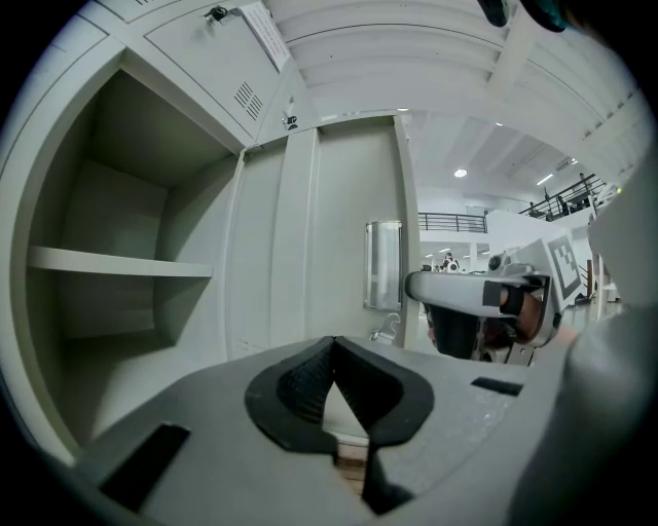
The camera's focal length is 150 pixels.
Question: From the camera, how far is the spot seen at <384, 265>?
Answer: It's 14.4 cm away.

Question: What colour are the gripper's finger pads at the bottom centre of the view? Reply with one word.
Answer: Black

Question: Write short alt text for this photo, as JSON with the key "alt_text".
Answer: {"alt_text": "Wide-angle view from a robot gripper facing an open, empty metal locker with a shelf inside, in a bright white indoor space."}

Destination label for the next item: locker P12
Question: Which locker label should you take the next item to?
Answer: Locker P12

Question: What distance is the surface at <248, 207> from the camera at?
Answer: Maybe 21.8 cm.

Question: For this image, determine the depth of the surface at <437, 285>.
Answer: 10.6 cm from the camera.

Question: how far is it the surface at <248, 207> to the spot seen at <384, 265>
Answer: ~21.4 cm

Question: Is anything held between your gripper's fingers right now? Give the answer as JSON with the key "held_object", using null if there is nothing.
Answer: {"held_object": null}

